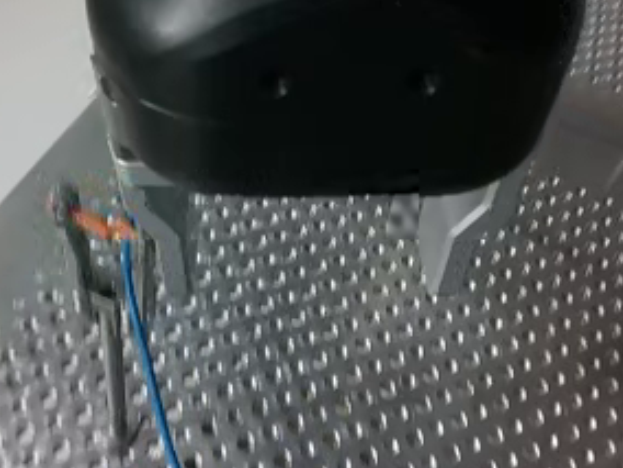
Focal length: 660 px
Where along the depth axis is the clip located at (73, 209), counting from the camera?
Looks like 20.3 cm.
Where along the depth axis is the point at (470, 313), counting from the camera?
Looks like 41.3 cm.
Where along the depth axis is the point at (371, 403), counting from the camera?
Looks like 36.3 cm.
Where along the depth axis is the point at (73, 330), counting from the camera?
Looks like 35.4 cm.
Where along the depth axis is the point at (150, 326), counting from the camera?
Looks like 36.0 cm.
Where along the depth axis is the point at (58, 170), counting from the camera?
Looks like 41.8 cm.
